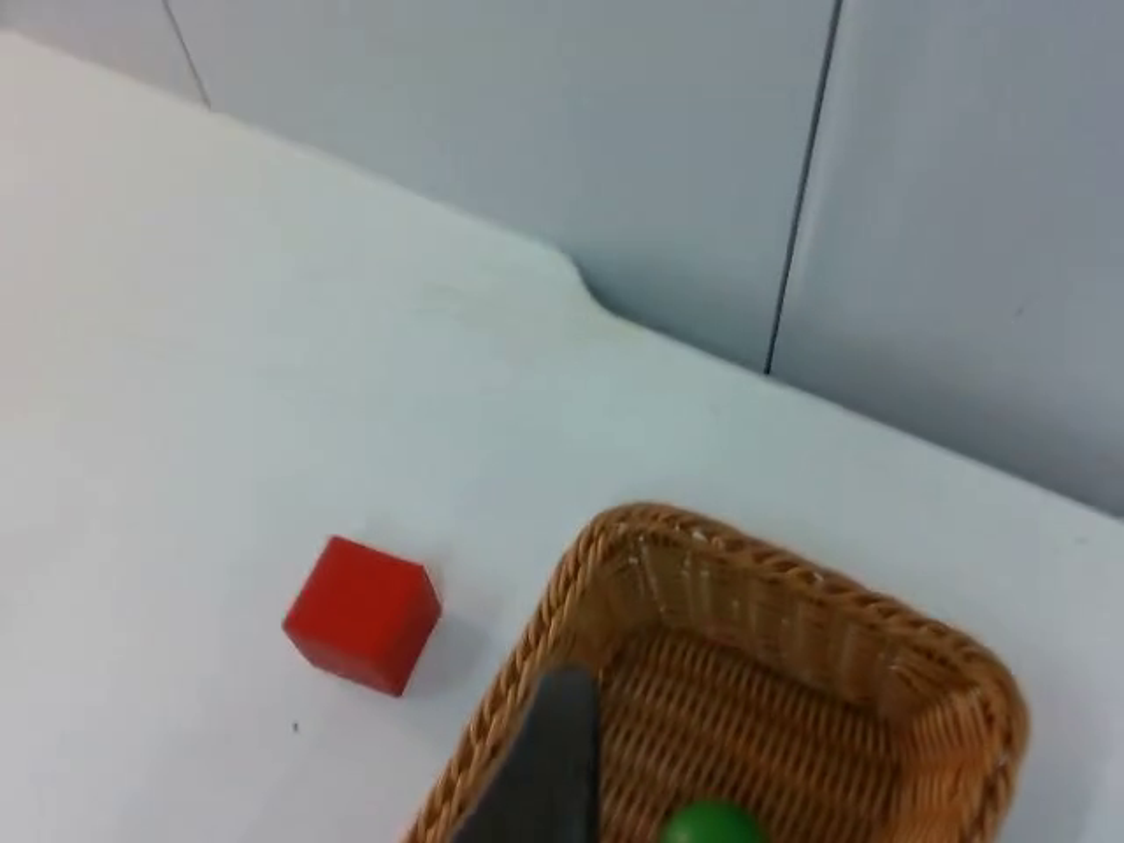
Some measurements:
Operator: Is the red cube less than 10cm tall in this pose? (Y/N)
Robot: Y
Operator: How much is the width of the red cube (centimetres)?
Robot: I'd estimate 6.1cm.
